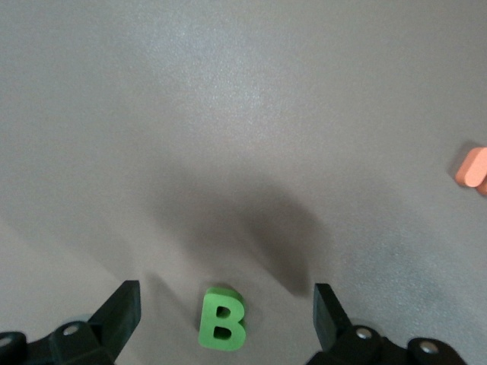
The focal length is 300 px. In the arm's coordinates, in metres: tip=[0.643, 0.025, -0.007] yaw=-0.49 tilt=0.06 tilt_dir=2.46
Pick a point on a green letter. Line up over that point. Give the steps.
Green letter: pixel (222, 331)
Spot straight below the gripper: (227, 297)
Error right in the picture ~ -0.002 m
Error up in the picture ~ -0.017 m
Picture right, in the arm's axes = (cos(yaw), sin(yaw)) = (cos(-0.49), sin(-0.49)) = (0.882, -0.471)
Picture up, in the arm's axes = (-sin(yaw), cos(yaw)) = (0.471, 0.882)
Move = error right * picture right + error up * picture up = -0.002 * (0.882, -0.471) + (-0.017) * (0.471, 0.882) = (-0.010, -0.014) m
Target = tip + move = (0.643, 0.025) + (-0.010, -0.014) = (0.633, 0.011) m
Length of the move = sqrt((-0.010)**2 + (-0.014)**2) = 0.017 m
Lined up to begin with (within 0.02 m)? 0.017 < 0.02, so yes
